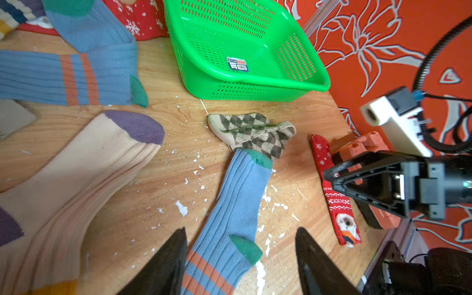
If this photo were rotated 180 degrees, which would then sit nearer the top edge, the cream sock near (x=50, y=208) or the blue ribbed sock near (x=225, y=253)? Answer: the blue ribbed sock
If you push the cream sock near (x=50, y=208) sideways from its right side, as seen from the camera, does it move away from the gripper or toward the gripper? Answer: away from the gripper
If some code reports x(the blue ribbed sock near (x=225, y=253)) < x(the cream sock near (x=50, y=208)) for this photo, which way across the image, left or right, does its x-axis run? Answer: left
